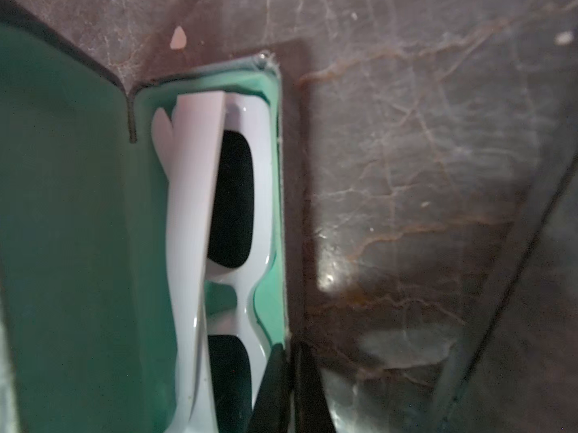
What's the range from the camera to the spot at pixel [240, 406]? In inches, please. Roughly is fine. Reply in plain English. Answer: I'd estimate 4in.
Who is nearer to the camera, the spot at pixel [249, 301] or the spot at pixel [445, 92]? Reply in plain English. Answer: Pretty sure it's the spot at pixel [445, 92].
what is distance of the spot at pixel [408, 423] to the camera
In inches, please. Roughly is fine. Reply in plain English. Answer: The spot at pixel [408, 423] sits about 4in away.
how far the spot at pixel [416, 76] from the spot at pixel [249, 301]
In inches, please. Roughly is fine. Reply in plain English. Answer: About 4in apart.
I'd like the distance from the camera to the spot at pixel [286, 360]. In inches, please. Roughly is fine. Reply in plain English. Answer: 4in or so.
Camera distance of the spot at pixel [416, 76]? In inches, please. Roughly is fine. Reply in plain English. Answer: Looks like 3in.
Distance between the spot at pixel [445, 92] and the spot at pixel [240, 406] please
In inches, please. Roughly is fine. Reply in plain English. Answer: They're about 5in apart.
